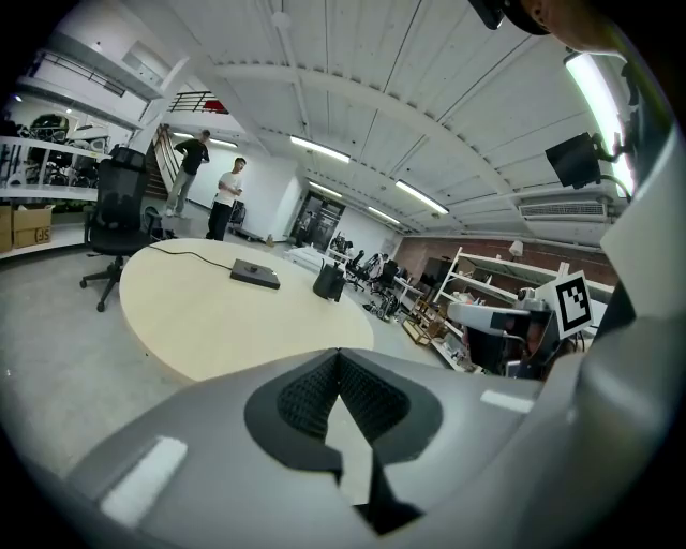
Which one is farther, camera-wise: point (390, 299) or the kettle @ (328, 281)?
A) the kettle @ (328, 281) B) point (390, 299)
B) point (390, 299)
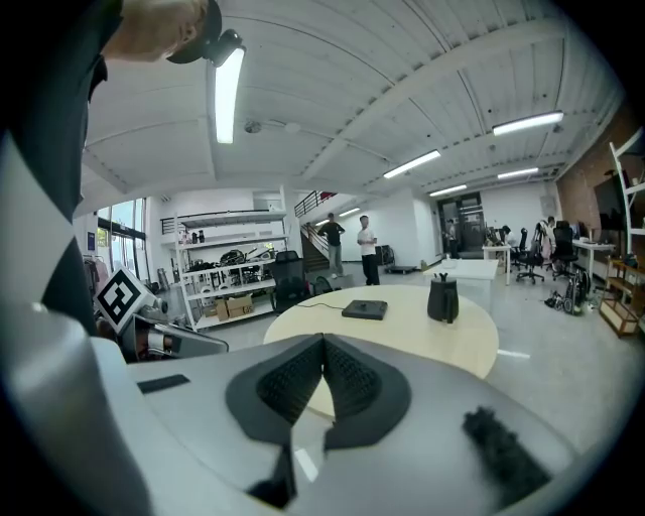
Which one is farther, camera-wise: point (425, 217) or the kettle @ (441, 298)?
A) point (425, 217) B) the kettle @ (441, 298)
A) point (425, 217)
